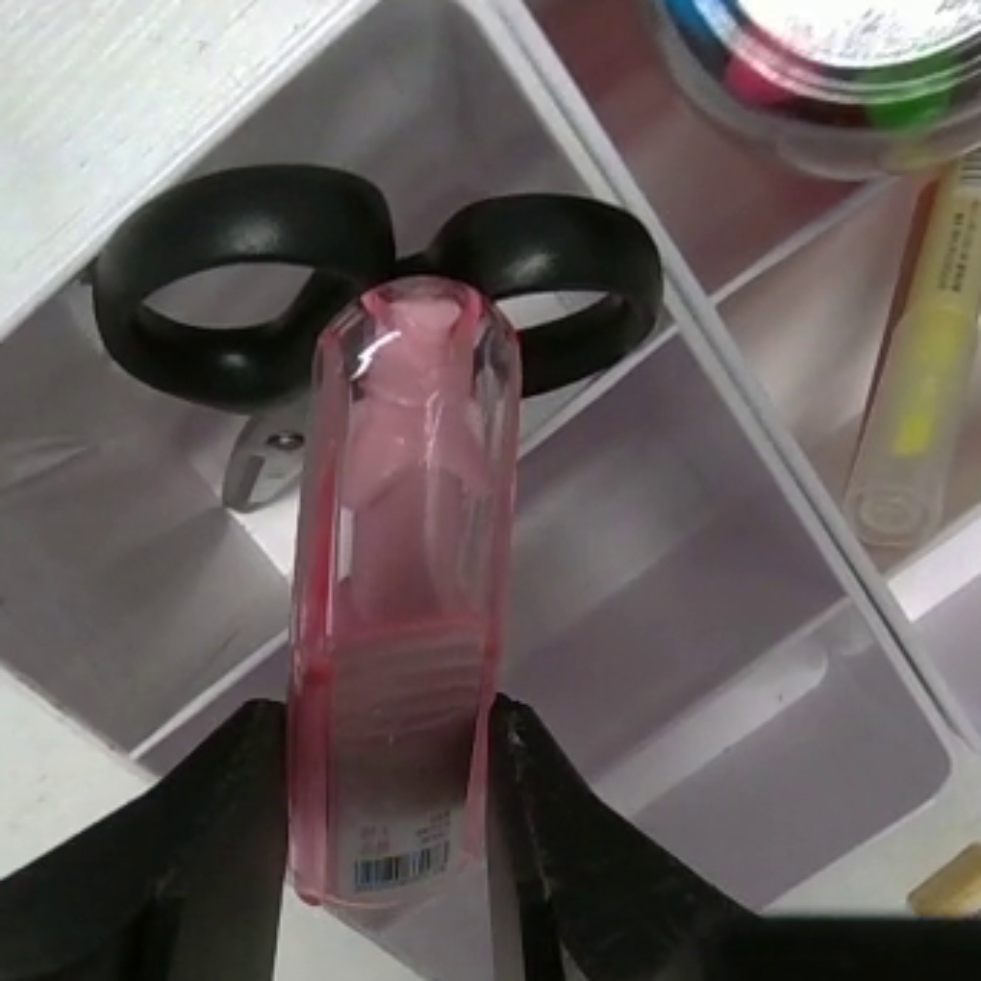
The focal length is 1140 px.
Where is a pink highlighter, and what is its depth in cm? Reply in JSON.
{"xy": [414, 419], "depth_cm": 12.3}
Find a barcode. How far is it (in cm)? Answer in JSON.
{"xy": [382, 872], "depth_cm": 14.5}
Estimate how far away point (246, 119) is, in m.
0.116
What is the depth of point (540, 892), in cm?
8.4
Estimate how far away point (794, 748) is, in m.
0.245
